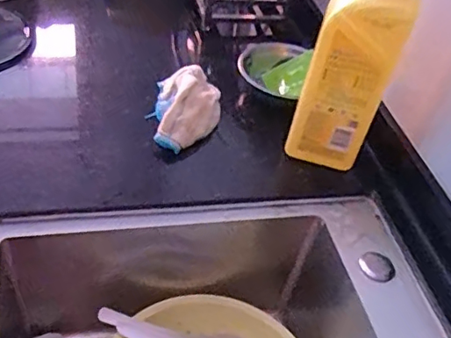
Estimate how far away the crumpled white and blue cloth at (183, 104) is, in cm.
69.6
